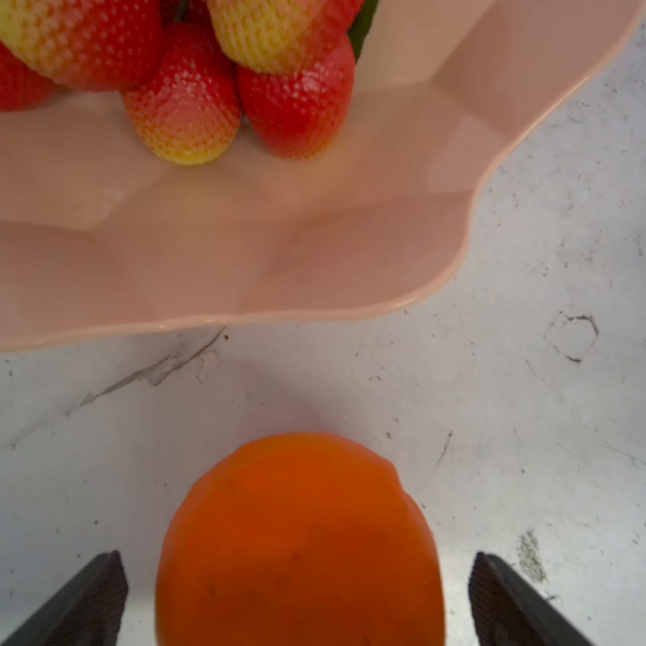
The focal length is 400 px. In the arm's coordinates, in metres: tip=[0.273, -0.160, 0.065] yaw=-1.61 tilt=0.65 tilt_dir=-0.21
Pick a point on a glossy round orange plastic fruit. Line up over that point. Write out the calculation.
Glossy round orange plastic fruit: pixel (300, 592)
Spot straight below the gripper: (300, 583)
Offset right in the image: about -0.002 m
Offset up in the image: about 0.003 m
Image right, in the arm's axes = (cos(yaw), sin(yaw)) = (cos(-1.61), sin(-1.61)) = (-0.039, -0.999)
Image up, in the arm's axes = (-sin(yaw), cos(yaw)) = (0.999, -0.039)
Move = offset right * image right + offset up * image up = -0.002 * (-0.039, -0.999) + 0.003 * (0.999, -0.039) = (0.003, 0.002) m
Goal = tip + move = (0.273, -0.160) + (0.003, 0.002) = (0.276, -0.158) m
Length of the move = sqrt(0.003^2 + 0.002^2) = 0.004 m
Lined up to begin with (within 0.02 m)? 0.004 < 0.02, so yes
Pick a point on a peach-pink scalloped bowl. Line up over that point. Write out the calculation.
Peach-pink scalloped bowl: pixel (143, 271)
Spot straight below the gripper: (300, 583)
Offset right in the image: about -0.041 m
Offset up in the image: about 0.072 m
Image right, in the arm's axes = (cos(yaw), sin(yaw)) = (cos(-1.61), sin(-1.61)) = (-0.039, -0.999)
Image up, in the arm's axes = (-sin(yaw), cos(yaw)) = (0.999, -0.039)
Move = offset right * image right + offset up * image up = -0.041 * (-0.039, -0.999) + 0.072 * (0.999, -0.039) = (0.074, 0.038) m
Goal = tip + move = (0.273, -0.160) + (0.074, 0.038) = (0.347, -0.122) m
Length of the move = sqrt(0.074^2 + 0.038^2) = 0.083 m
Lined up to begin with (within 0.02 m)? 0.083 >= 0.02, so no
